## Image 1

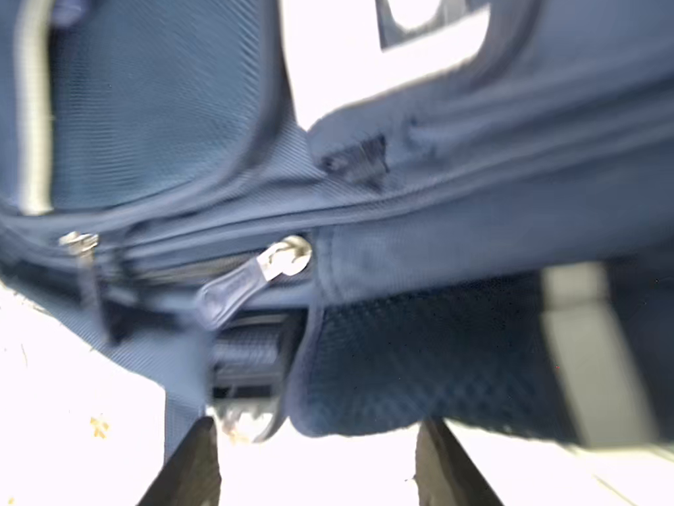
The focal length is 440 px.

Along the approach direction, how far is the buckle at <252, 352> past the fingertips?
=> Looking down the gripper's axis, the fingertips are behind the buckle at <252, 352> by 37 millimeters.
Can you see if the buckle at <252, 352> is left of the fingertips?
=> Yes
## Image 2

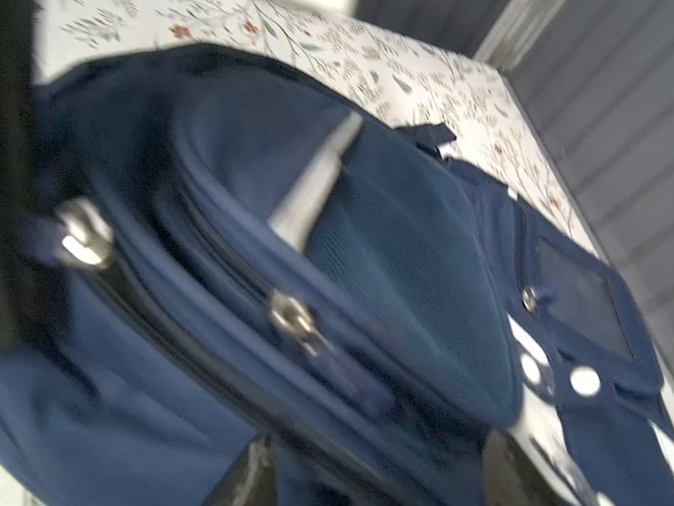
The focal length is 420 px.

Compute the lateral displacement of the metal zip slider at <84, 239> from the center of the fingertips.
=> Laterally, the metal zip slider at <84, 239> lies away from the gripper tips by 76 millimeters left.
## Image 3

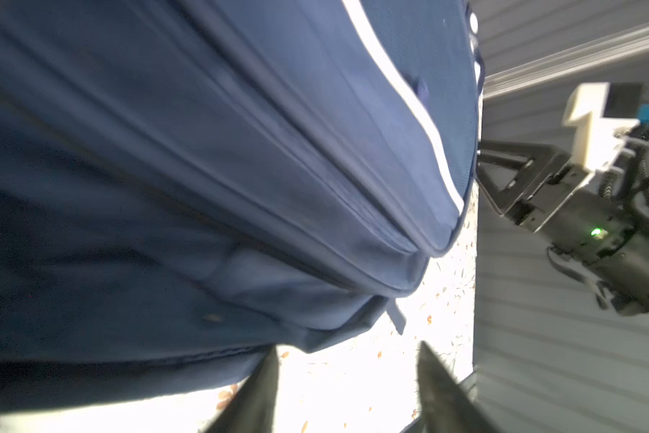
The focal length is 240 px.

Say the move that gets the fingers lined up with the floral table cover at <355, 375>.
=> The end effector points straight at the floral table cover at <355, 375> after shifting 13 millimeters right and 181 millimeters down.
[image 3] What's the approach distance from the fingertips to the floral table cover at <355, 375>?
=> The remaining forward travel before the fingers are even with the floral table cover at <355, 375> is 105 millimeters.
